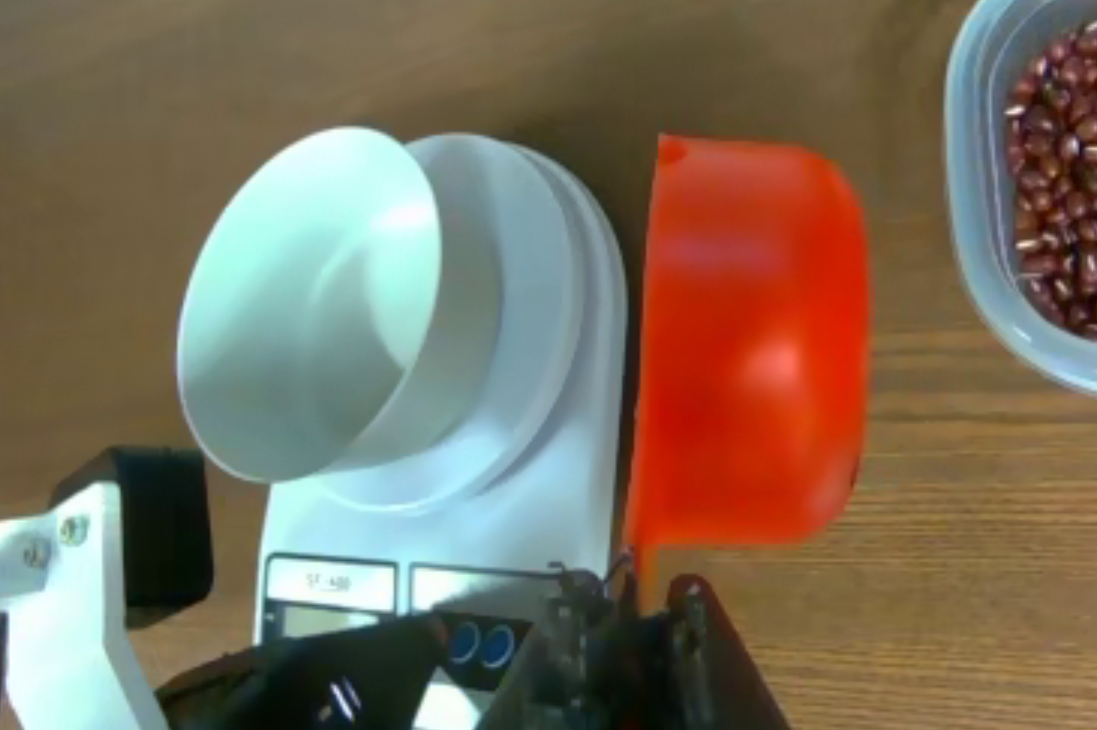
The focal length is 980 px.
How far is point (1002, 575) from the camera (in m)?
0.270
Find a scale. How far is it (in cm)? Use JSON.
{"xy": [428, 533], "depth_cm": 34.3}
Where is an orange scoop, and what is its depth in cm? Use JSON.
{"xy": [749, 443], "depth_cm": 9.7}
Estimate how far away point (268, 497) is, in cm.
42.0
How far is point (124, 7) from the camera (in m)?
0.614
